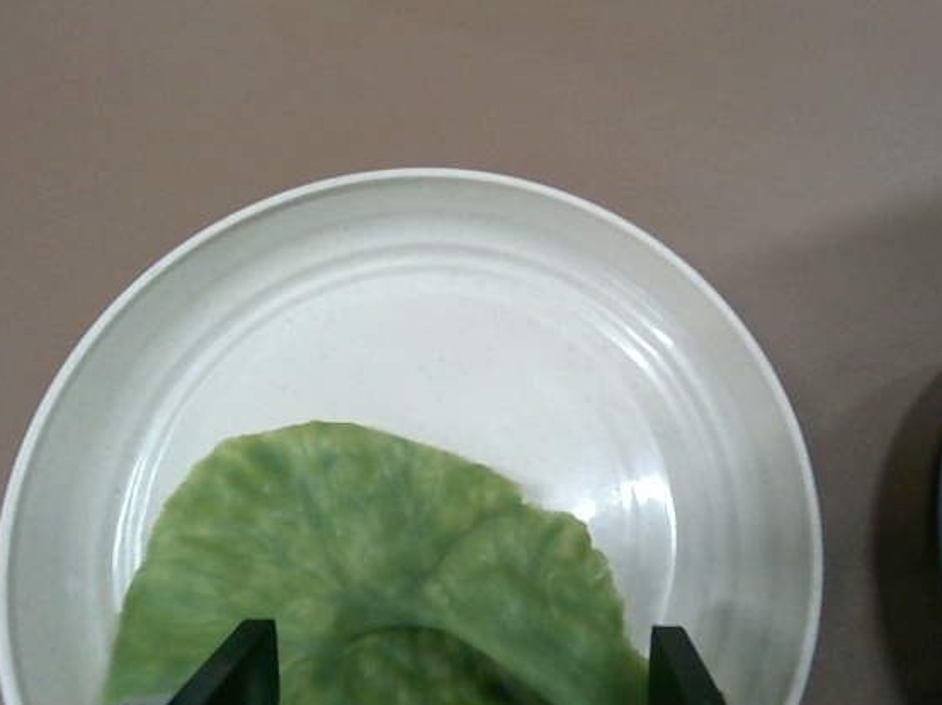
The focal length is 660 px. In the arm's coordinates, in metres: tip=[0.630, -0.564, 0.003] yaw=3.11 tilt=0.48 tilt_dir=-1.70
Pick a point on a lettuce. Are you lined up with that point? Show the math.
Lettuce: at (373, 626)
Spot straight below the gripper: (463, 658)
Gap right in the picture ≈ -0.022 m
Gap up in the picture ≈ 0.008 m
Picture right, in the arm's axes = (cos(yaw), sin(yaw)) = (cos(3.11), sin(3.11)) = (-1.000, 0.032)
Picture up, in the arm's axes = (-sin(yaw), cos(yaw)) = (-0.032, -1.000)
Move = gap right × picture right + gap up × picture up = -0.022 × (-1.000, 0.032) + 0.008 × (-0.032, -1.000) = (0.022, -0.009) m
New position = tip + move = (0.630, -0.564) + (0.022, -0.009) = (0.652, -0.573) m
Distance to move = √(0.022² + (-0.009)²) = 0.024 m
Lined up (within 0.02 m)? 0.024 ≥ 0.02, so no
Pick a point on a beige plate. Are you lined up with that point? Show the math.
Beige plate: at (466, 301)
Spot straight below the gripper: (463, 658)
Gap right in the picture ≈ 0.001 m
Gap up in the picture ≈ 0.103 m
Picture right, in the arm's axes = (cos(yaw), sin(yaw)) = (cos(3.11), sin(3.11)) = (-1.000, 0.032)
Picture up, in the arm's axes = (-sin(yaw), cos(yaw)) = (-0.032, -1.000)
Move = gap right × picture right + gap up × picture up = 0.001 × (-1.000, 0.032) + 0.103 × (-0.032, -1.000) = (-0.004, -0.103) m
New position = tip + move = (0.630, -0.564) + (-0.004, -0.103) = (0.626, -0.667) m
Distance to move = √((-0.004)² + (-0.103)²) = 0.103 m
Lined up (within 0.02 m)? 0.103 ≥ 0.02, so no
